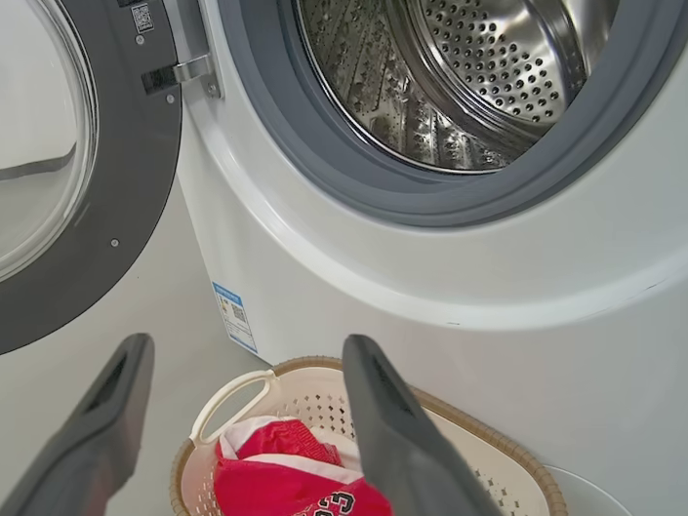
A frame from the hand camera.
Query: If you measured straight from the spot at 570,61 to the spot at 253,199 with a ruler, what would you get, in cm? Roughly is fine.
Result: roughly 42 cm
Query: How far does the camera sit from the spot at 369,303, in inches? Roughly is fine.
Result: Looks like 18 in.
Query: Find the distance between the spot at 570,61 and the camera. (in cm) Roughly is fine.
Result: Depth: 65 cm.
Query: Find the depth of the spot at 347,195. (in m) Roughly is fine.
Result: Approximately 0.43 m.
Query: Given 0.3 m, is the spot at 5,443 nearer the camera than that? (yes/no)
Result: no
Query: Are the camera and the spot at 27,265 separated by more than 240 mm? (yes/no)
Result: yes
